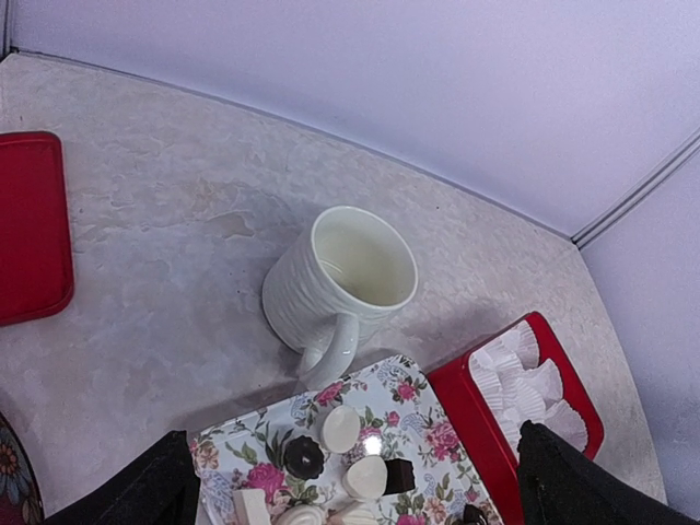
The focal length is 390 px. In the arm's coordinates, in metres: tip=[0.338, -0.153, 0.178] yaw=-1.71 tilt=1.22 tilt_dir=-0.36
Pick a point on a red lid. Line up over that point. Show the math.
Red lid: pixel (33, 224)
Where the gripper would land: (222, 493)
Offset right in the image ≈ -0.188 m
Offset up in the image ≈ 0.149 m
Image right, in the arm's axes = (cos(yaw), sin(yaw)) = (cos(-1.71), sin(-1.71)) = (-0.139, -0.990)
Image up, in the arm's axes = (-sin(yaw), cos(yaw)) = (0.990, -0.139)
Move = offset right × image right + offset up × image up = -0.188 × (-0.139, -0.990) + 0.149 × (0.990, -0.139) = (0.174, 0.165) m
New position = tip + move = (0.338, -0.153) + (0.174, 0.165) = (0.512, 0.012) m
Distance to move = √(0.174² + 0.165²) = 0.240 m
Lined up before the move (within 0.02 m)? 0.240 ≥ 0.02, so no
